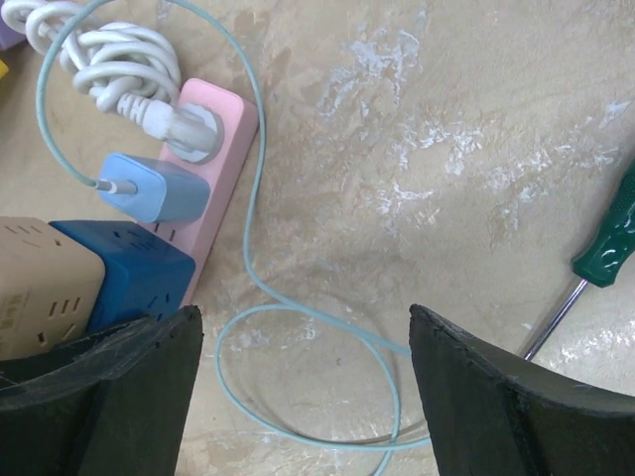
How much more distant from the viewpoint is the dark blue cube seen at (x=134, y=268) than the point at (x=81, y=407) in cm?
14.1 centimetres farther.
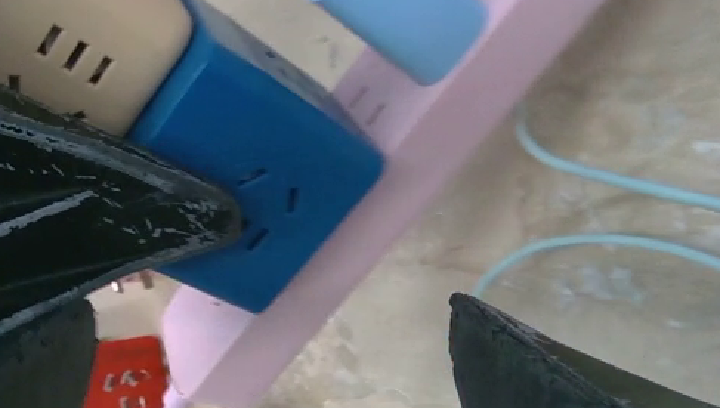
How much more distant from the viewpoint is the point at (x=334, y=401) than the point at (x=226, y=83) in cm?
15.6 centimetres farther.
